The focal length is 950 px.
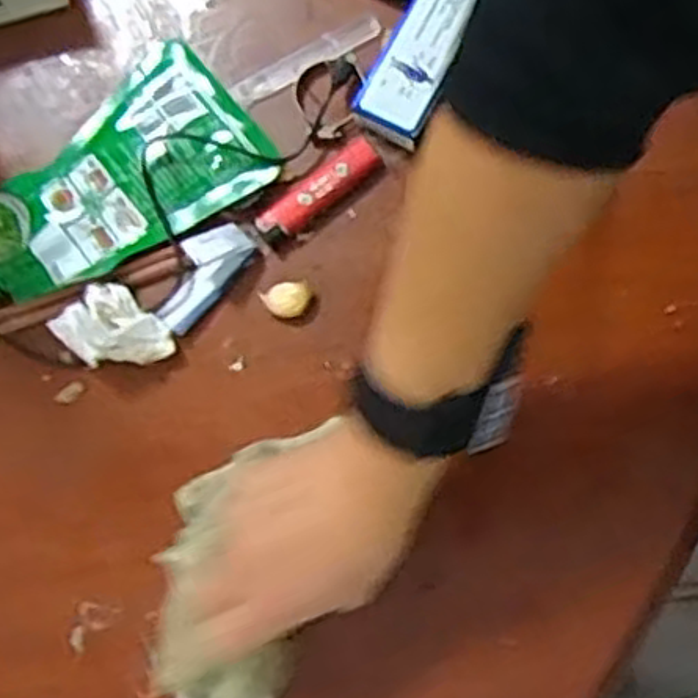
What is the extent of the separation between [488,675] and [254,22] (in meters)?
0.401

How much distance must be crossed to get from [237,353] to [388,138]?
0.151 m

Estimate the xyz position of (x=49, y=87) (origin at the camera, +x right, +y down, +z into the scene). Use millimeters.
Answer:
(-178, -158, 592)

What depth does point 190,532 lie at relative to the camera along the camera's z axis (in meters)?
0.512

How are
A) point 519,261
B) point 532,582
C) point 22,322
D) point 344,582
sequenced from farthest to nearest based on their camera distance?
point 22,322 → point 532,582 → point 344,582 → point 519,261

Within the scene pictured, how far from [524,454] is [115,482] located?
225 mm

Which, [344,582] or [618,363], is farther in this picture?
[618,363]

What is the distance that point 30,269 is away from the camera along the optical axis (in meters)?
0.563

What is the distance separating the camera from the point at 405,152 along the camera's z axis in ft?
1.800

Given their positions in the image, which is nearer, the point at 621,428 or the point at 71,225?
the point at 621,428

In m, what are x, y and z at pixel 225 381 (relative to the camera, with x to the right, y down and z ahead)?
(-0.067, 0.018, 0.543)

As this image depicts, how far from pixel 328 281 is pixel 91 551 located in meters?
0.195

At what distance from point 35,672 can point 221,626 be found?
0.125 metres

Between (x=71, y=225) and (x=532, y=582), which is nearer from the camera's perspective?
(x=532, y=582)

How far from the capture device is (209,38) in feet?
1.917

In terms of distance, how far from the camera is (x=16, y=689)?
0.532 m

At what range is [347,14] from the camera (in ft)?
1.881

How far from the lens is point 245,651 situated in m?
0.470

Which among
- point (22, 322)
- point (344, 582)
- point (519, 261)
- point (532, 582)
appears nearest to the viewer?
point (519, 261)

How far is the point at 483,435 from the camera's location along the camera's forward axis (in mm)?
477

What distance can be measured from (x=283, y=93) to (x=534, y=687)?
1.194 ft

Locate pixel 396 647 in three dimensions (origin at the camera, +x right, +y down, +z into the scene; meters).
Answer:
(0.026, 0.156, 0.505)

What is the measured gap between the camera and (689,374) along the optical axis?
20.05 inches
